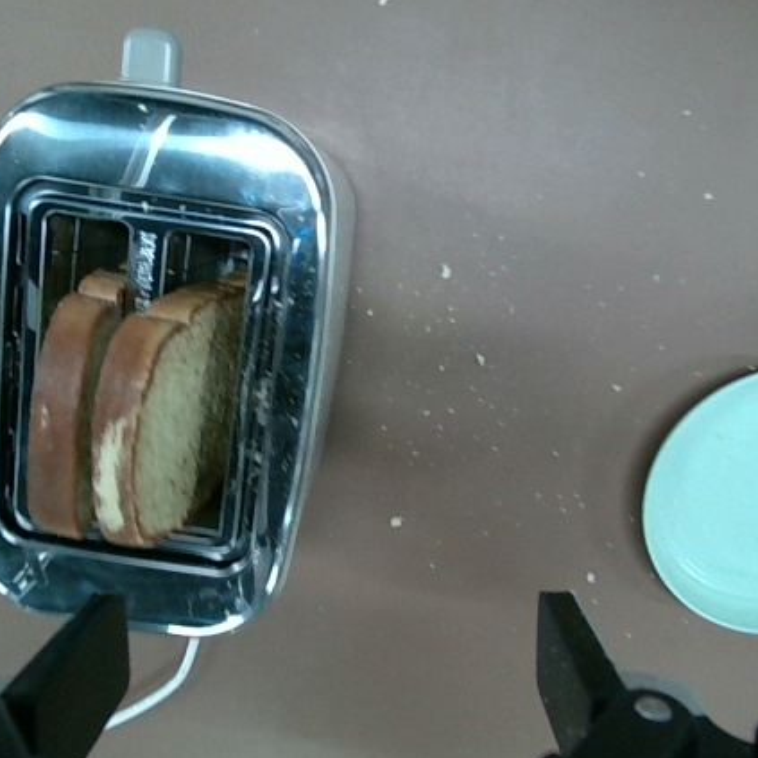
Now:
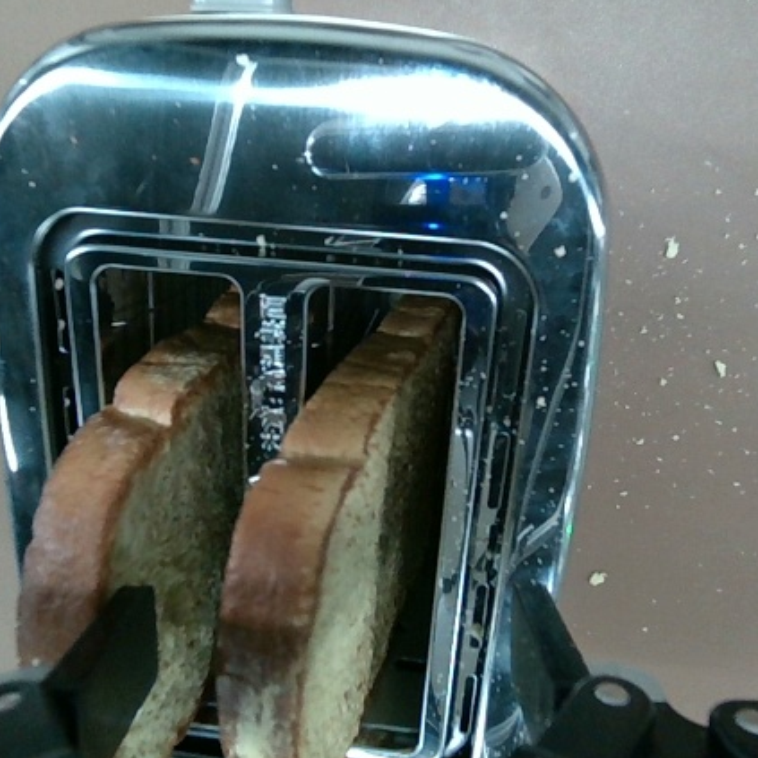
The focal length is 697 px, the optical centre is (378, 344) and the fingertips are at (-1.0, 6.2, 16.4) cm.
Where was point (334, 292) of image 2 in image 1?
[188, 246]
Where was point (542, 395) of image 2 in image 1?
[292, 297]
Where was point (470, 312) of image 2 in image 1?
[256, 251]
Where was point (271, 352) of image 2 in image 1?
[144, 265]
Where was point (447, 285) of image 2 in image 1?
[244, 235]
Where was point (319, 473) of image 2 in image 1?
[161, 321]
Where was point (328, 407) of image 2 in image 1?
[173, 299]
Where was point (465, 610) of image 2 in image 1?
[249, 439]
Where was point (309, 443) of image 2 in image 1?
[158, 312]
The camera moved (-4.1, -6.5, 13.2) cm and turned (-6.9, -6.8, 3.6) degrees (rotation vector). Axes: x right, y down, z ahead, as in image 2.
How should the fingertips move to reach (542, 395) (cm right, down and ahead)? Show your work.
Match in image 1: (292, 297)
Lens distortion: small
With the camera's turn undone = (292, 297) rotated by (6.9, 6.8, -3.6) degrees = (369, 215)
Shift in y = 215 - 395 = -180 px
Pixels from centre = 215 - 344 = -129 px
Depth = (focal length * move down - pixels from centre * move ahead) / shift = (697 * (-6.5) - (-129) * 13.2) / (-180) = (-4530.5 - (-1702.8)) / (-180) = -2827.7 / (-180) = 15.7 cm
Right of the camera = (x - centre x) * depth / focal length = (542 - 378) * 15.7 / 697 = 3.7 cm
Down from the camera = (y - centre y) * depth / focal length = (395 - 344) * 15.7 / 697 = 1.1 cm
Offset = (right, down, depth) - fingertips = (3.7, 1.1, 15.7) - (-1.0, 6.2, 16.4) = (4.7, -5.1, -0.7) cm
Would closing now pinch that exact spot? no
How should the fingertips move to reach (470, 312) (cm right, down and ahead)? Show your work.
Match in image 1: (256, 251)
Lens distortion: small
With the camera's turn undone = (256, 251) rotated by (6.9, 6.8, -3.6) degrees = (330, 171)
Shift in y = 171 - 312 = -141 px
Pixels from centre = 171 - 344 = -173 px
Depth = (focal length * move down - pixels from centre * move ahead) / shift = (697 * (-6.5) - (-173) * 13.2) / (-141) = (-4530.5 - (-2283.6)) / (-141) = -2246.9 / (-141) = 15.9 cm
Right of the camera = (x - centre x) * depth / focal length = (470 - 378) * 15.9 / 697 = 2.1 cm
Down from the camera = (y - centre y) * depth / focal length = (312 - 344) * 15.9 / 697 = -0.7 cm
Offset = (right, down, depth) - fingertips = (2.1, -0.7, 15.9) - (-1.0, 6.2, 16.4) = (3.1, -6.9, -0.5) cm
Would closing now pinch that exact spot? no
